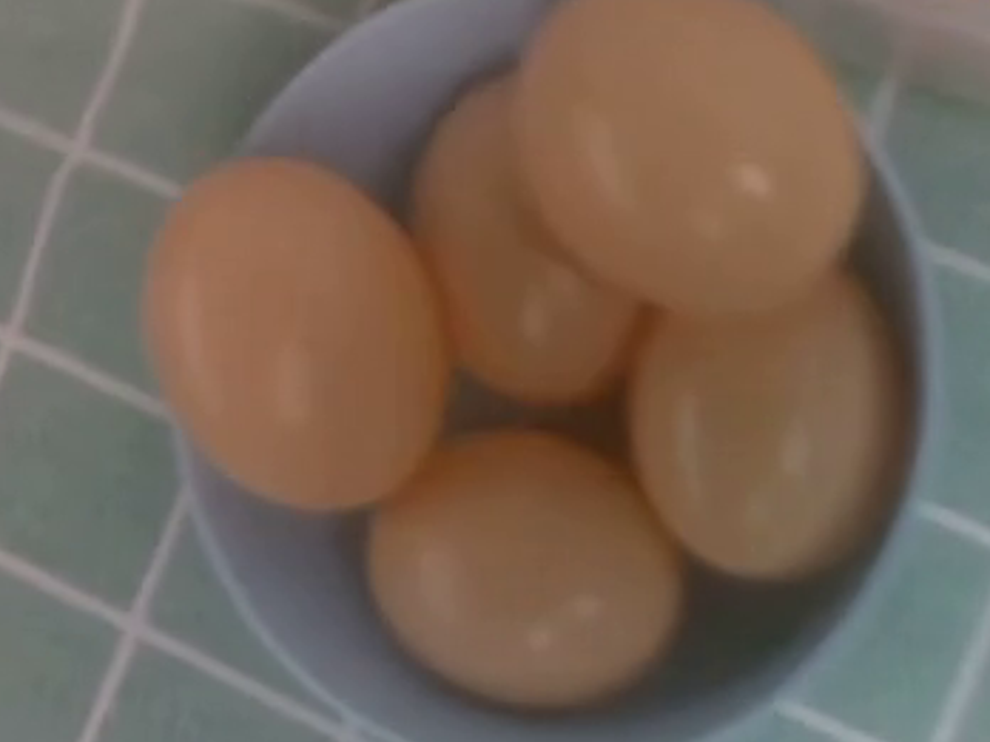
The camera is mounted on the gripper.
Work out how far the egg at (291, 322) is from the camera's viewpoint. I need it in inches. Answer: 9.6 in
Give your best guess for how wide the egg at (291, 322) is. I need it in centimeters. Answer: 4.1 cm
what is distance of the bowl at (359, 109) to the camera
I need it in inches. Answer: 10.8 in
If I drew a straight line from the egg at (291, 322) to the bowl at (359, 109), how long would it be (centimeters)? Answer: 4.9 cm
